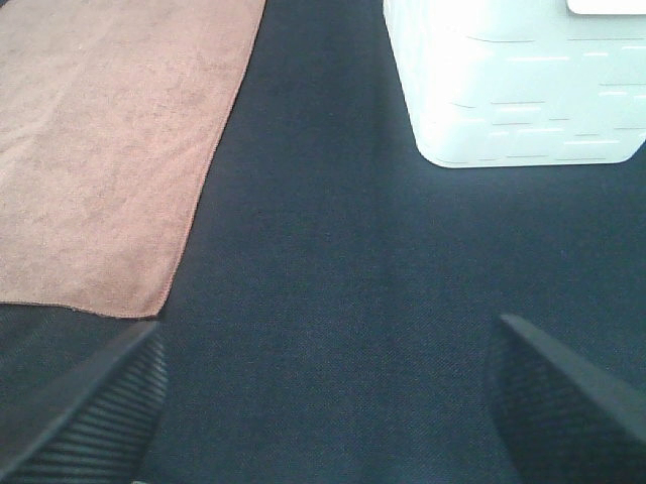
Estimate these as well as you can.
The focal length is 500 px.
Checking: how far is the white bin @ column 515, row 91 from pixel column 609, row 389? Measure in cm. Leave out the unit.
33.8
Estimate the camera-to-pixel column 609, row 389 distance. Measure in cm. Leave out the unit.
8.4
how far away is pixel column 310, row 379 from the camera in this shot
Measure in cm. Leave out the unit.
34.8
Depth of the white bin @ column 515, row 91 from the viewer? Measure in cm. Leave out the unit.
38.2
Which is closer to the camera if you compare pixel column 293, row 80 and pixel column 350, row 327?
pixel column 350, row 327
